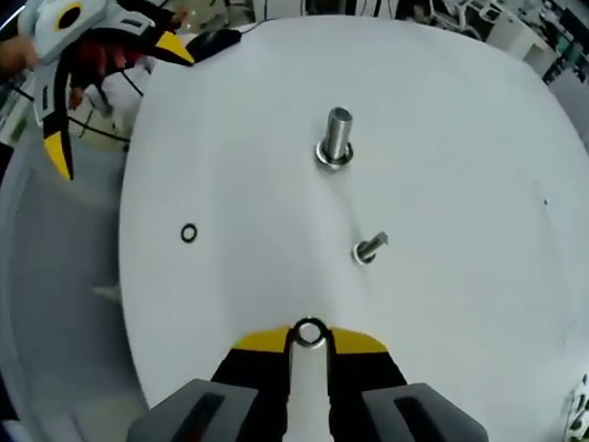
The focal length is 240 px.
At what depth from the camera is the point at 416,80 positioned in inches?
10.87

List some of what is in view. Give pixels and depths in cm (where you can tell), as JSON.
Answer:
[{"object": "loose washer", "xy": [189, 233], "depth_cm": 21.4}, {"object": "pinched washer", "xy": [311, 332]}, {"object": "table", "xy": [469, 123], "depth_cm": 24.9}]

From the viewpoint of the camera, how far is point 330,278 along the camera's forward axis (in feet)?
0.641

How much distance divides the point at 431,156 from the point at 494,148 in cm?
13.3

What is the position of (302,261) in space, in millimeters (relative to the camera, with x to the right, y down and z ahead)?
(7, 35, 201)

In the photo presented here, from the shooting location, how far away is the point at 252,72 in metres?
0.286

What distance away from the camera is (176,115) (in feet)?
0.880

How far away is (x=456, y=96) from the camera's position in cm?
26.7

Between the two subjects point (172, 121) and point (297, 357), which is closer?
point (297, 357)

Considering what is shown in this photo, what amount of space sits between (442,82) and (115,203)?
0.510m

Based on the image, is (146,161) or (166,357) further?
(146,161)

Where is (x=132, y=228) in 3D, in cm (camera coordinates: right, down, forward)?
(-18.4, 0.7, 22.0)

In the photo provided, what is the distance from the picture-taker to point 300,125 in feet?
0.813

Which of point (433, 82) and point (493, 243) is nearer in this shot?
point (493, 243)

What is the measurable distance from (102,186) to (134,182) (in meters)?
0.048

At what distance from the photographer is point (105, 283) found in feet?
0.648

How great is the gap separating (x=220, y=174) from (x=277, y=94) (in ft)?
0.420

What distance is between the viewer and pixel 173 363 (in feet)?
0.572
